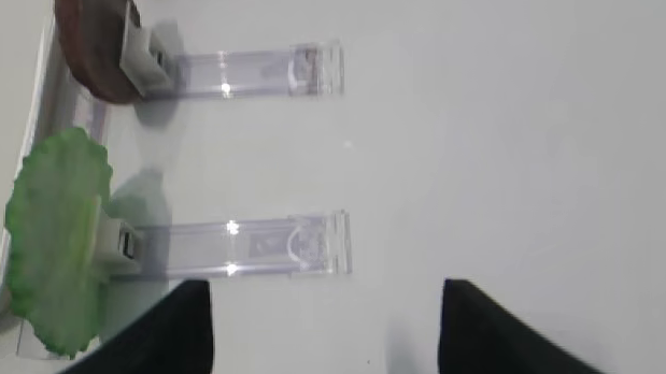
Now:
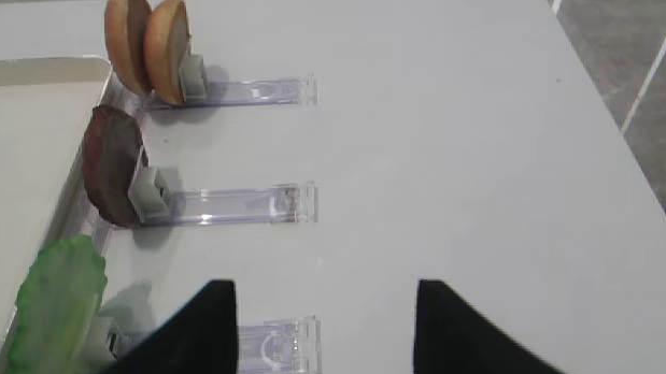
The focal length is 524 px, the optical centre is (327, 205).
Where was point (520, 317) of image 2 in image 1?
[576, 210]
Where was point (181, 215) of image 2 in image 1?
[186, 86]
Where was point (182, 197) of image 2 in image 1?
[185, 62]
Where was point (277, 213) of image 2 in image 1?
[297, 83]
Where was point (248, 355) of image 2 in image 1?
[273, 252]
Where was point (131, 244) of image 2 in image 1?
[135, 122]
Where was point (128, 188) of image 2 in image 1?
[120, 58]
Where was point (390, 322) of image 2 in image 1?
[427, 216]
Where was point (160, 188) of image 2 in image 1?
[158, 54]
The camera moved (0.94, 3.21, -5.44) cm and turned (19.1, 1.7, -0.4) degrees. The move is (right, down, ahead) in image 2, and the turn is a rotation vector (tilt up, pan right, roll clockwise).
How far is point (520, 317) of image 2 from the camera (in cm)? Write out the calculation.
Match in image 1: (576, 210)
Lens distortion: small
Without the rotation = (576, 210) rotated by (-19.1, -1.7, 0.4) degrees = (571, 393)
Shift in y = 393 − 317 = 76 px
Pixels from centre = 393 − 205 = 188 px
Depth = (focal length × move down − pixels from centre × move ahead) / shift = (524 × 3.21 − 188 × (-5.44)) / 76 = (1682.04 − (-1022.72)) / 76 = 2704.76 / 76 = 35.6 cm
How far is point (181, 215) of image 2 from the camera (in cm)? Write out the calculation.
Match in image 1: (186, 86)
Lens distortion: small
Without the rotation = (186, 86) rotated by (-19.1, -1.7, 0.4) degrees = (172, 262)
Shift in y = 262 − 215 = 47 px
Pixels from centre = 262 − 205 = 57 px
Depth = (focal length × move down − pixels from centre × move ahead) / shift = (524 × 3.21 − 57 × (-5.44)) / 47 = (1682.04 − (-310.08)) / 47 = 1992.12 / 47 = 42.4 cm
